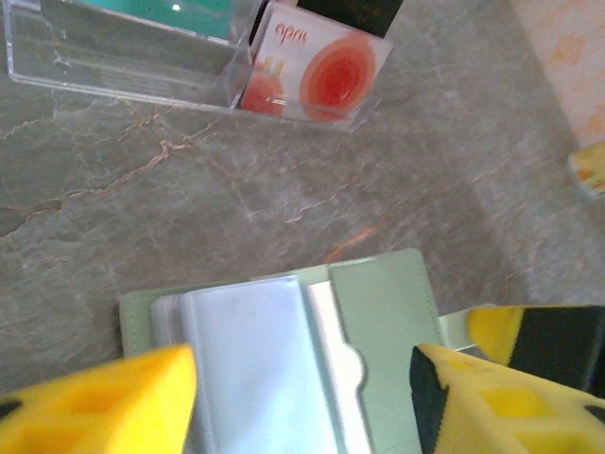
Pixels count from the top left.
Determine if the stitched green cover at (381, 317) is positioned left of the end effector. no
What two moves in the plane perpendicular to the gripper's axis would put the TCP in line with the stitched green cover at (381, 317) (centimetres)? 4.4 cm right; 6.4 cm down
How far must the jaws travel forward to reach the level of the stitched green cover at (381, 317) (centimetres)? 9.7 cm
